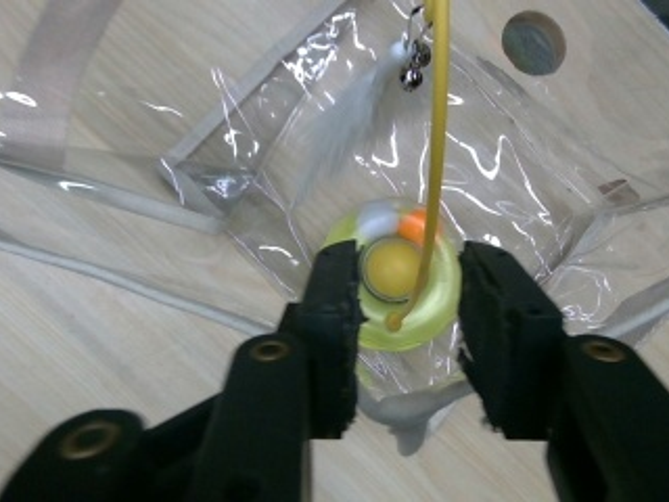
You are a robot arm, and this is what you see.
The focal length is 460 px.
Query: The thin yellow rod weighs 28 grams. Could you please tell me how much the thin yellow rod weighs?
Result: 28 grams
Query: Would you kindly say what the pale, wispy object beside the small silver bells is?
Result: It looks like a fluffy feather.
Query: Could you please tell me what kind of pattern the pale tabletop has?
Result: Wood grain
Query: The spot at (534, 42) — depth? Use meters. Digits only.
Result: 0.320
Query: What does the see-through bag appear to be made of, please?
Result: Clear plastic
